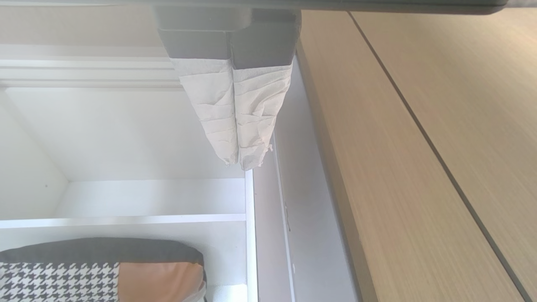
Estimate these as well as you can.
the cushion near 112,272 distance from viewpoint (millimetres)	534
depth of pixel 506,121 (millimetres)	489
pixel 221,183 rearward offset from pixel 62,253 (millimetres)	629
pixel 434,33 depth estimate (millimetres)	696
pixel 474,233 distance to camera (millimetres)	342
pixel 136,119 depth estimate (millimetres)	912
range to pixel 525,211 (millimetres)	370
